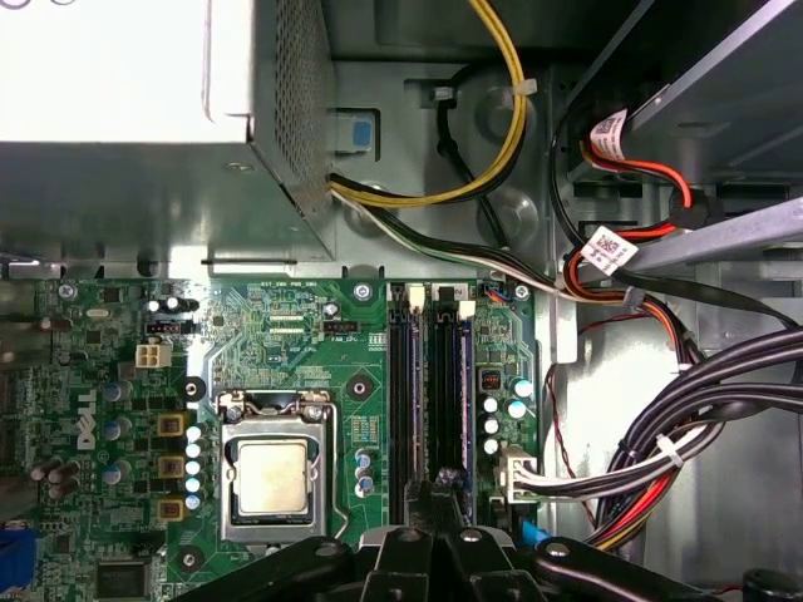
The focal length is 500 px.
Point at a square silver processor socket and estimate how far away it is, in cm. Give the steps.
Pixel: (271, 485)
Edges: (270, 441), (272, 513)
Size in the image = sqrt((272 - 270)^2 + (513 - 441)^2) = 72 px
Actual size ≈ 3.2 cm
Depth = focal length * actual size / size in the image = 500 * 3.2 / 72 = 22.2 cm
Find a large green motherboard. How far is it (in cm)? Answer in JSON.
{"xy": [152, 388], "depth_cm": 22.1}
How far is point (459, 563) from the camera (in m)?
0.095
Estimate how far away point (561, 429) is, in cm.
23.9
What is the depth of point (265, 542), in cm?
21.5
